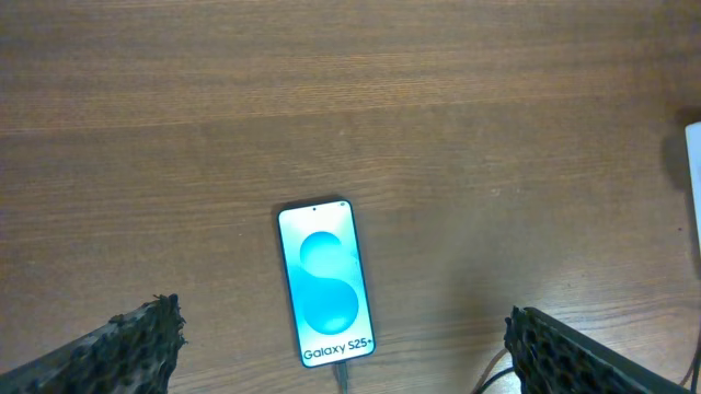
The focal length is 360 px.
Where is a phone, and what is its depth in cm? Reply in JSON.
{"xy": [318, 224], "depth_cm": 35.2}
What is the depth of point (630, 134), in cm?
42.9
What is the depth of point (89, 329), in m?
0.325
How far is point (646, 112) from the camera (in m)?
0.434
